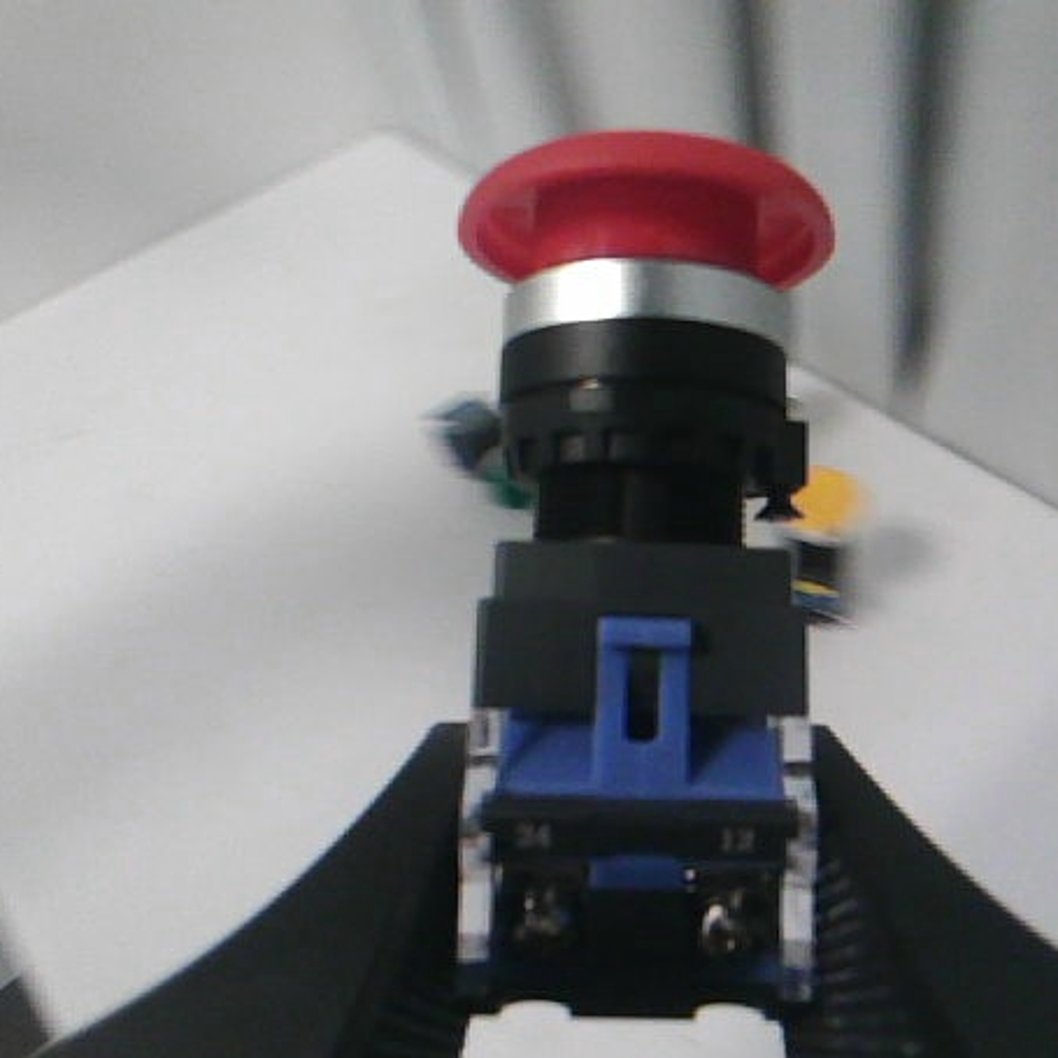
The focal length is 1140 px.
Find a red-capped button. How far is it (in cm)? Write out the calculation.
Pixel: (596, 196)
Opposite edges: (466, 202), (829, 212)
Size in pixels = sqrt((829 - 466)^2 + (212 - 202)^2) = 363 px
True size ≈ 3.5 cm
Distance = focal length * true size / size in pixels = 1140 * 3.5 / 363 = 11.0 cm
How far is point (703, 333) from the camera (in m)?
0.105
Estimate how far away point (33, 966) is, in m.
0.502
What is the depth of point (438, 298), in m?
0.785
